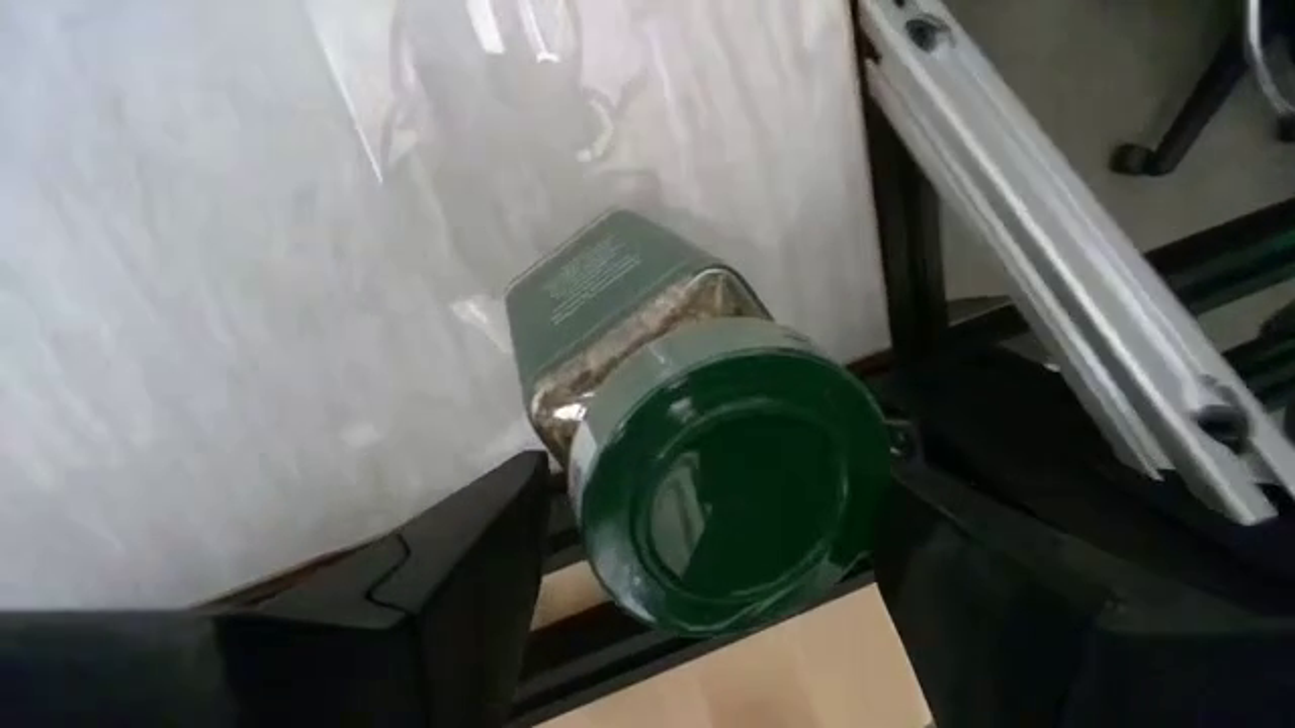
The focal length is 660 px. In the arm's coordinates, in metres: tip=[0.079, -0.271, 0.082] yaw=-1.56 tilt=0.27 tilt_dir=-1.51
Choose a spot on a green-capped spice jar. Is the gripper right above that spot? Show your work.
Green-capped spice jar: pixel (709, 466)
Spot straight below the gripper: (712, 484)
Gap right in the picture ≈ -0.008 m
Gap up in the picture ≈ 0.013 m
Picture right, in the arm's axes = (cos(yaw), sin(yaw)) = (cos(-1.56), sin(-1.56)) = (0.011, -1.000)
Picture up, in the arm's axes = (-sin(yaw), cos(yaw)) = (1.000, 0.011)
Move = gap right · picture right + gap up · picture up = -0.008 · (0.011, -1.000) + 0.013 · (1.000, 0.011) = (0.013, 0.008) m
New position = tip + move = (0.079, -0.271) + (0.013, 0.008) = (0.092, -0.263) m
Length of the move = √(0.013² + 0.008²) = 0.015 m
Lined up (within 0.02 m)? 0.015 < 0.02, so yes
